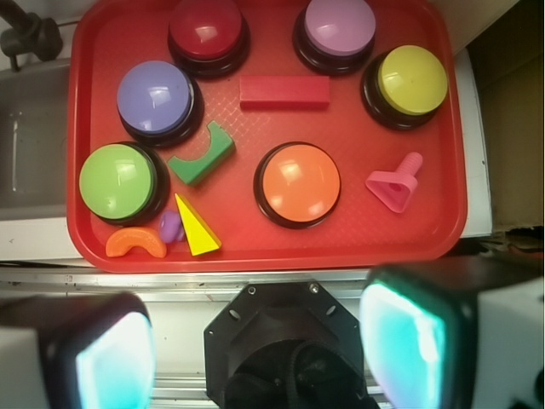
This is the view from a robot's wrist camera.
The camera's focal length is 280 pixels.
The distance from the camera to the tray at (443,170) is 294 millimetres.
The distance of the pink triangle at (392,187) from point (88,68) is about 352 millimetres.
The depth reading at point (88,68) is 302 millimetres.
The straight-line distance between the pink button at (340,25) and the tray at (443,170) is 186 millimetres.
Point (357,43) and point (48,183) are 359 millimetres apart.
